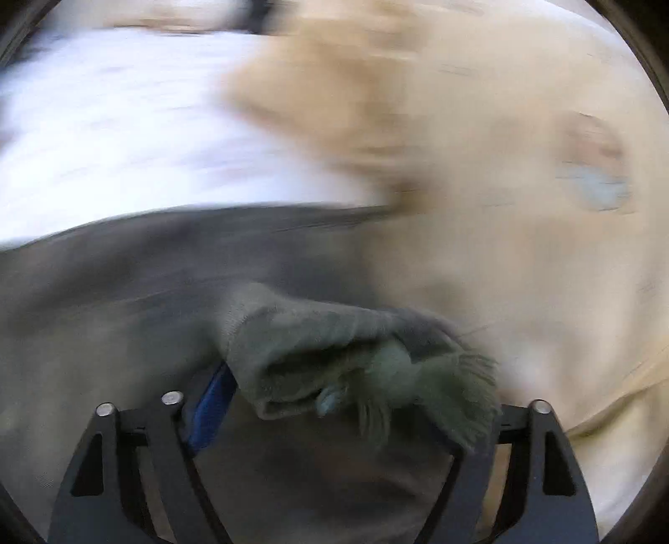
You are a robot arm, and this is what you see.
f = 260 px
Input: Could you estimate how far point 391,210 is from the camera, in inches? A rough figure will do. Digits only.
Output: 8
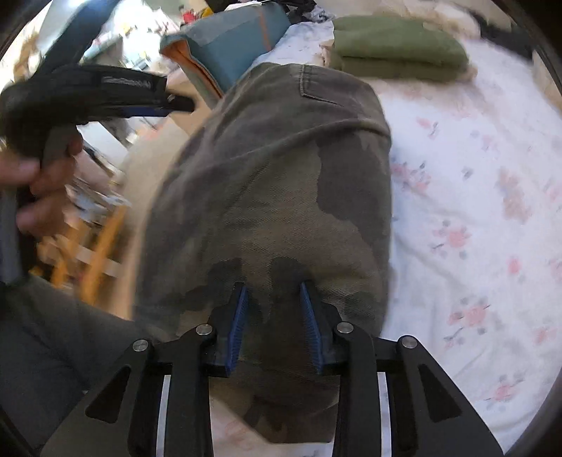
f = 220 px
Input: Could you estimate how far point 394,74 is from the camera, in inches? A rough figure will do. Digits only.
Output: 10
